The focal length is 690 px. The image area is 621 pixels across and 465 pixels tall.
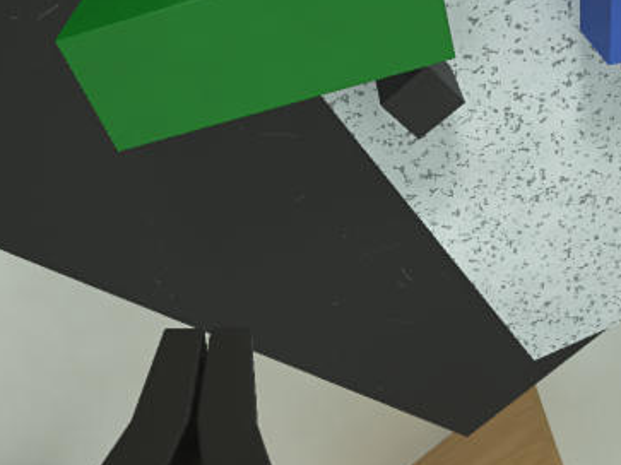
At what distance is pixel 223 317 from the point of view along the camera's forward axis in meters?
0.478

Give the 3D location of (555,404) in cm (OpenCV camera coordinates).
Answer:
(65.8, 45.8, 188.9)

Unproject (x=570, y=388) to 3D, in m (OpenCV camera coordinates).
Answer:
(0.686, 0.409, 1.847)

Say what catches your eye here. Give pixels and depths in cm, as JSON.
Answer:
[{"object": "block", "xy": [260, 19], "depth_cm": 26.5}]

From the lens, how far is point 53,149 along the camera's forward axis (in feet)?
1.269

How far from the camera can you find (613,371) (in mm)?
1806

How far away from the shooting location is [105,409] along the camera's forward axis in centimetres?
184.7

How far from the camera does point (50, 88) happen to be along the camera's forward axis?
36.2cm

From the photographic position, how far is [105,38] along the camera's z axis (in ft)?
0.882

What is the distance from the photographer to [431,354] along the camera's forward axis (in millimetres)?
509

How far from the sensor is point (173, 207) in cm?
41.5
